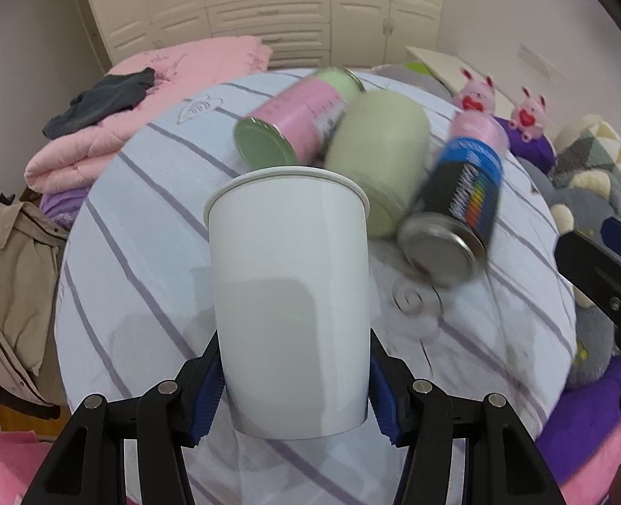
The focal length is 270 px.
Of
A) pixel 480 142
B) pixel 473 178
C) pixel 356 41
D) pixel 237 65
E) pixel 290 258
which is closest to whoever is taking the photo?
pixel 290 258

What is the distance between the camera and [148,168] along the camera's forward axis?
0.242 m

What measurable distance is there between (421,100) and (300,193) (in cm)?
34.2

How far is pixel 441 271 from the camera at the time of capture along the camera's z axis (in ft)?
0.528

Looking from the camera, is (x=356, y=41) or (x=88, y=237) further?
(x=356, y=41)

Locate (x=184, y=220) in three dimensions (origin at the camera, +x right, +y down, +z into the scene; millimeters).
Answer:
(-103, -27, 205)

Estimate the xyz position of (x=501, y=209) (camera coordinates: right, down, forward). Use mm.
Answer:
(189, -44, 215)

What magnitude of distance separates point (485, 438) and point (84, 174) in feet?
3.419

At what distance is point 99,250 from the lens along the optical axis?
7.53 inches

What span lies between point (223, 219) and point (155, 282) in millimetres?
126

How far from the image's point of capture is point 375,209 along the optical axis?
0.539 feet

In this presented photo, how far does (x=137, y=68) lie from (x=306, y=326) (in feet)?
4.477

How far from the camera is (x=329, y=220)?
0.085 metres

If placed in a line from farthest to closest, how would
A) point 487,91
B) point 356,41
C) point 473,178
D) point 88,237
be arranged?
1. point 356,41
2. point 487,91
3. point 88,237
4. point 473,178

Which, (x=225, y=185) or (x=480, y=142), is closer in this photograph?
(x=225, y=185)

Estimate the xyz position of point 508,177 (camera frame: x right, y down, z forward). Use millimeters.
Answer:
(231, -89, 241)

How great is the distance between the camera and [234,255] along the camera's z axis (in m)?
0.083

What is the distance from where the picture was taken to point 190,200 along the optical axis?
0.709 feet

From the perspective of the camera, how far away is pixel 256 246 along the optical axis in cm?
8.1

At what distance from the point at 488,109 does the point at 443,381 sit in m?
0.635

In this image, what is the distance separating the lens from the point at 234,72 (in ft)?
2.582

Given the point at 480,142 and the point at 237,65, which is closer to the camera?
the point at 480,142

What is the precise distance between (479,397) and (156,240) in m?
0.269
